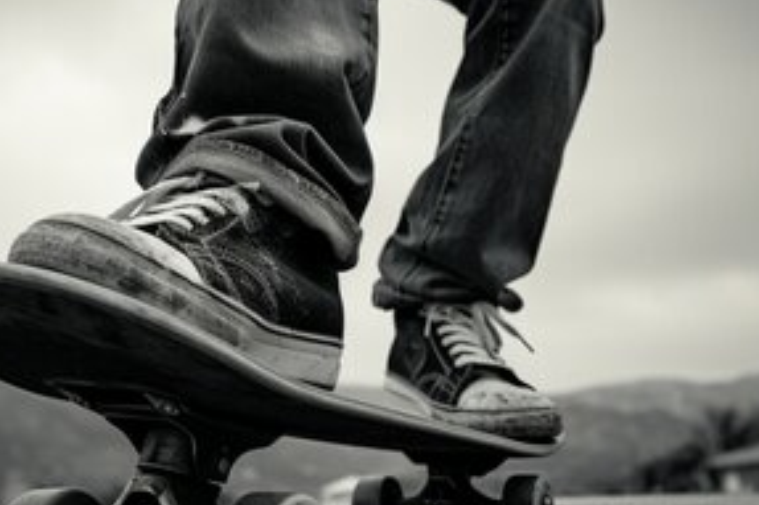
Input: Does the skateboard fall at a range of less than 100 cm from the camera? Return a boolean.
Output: True
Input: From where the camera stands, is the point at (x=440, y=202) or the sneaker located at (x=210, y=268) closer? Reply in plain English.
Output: The closer one is the sneaker located at (x=210, y=268).
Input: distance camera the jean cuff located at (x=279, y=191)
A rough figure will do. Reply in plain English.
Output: Somewhere near 78 cm.
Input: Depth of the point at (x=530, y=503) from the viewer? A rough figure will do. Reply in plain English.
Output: 96 cm, roughly.
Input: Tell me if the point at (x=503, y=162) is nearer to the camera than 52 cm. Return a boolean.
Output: False
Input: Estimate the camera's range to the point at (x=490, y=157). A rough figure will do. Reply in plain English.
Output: Estimated at 107 cm.
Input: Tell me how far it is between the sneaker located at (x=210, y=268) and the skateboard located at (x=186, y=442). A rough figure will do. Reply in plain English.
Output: Estimated: 13 cm.
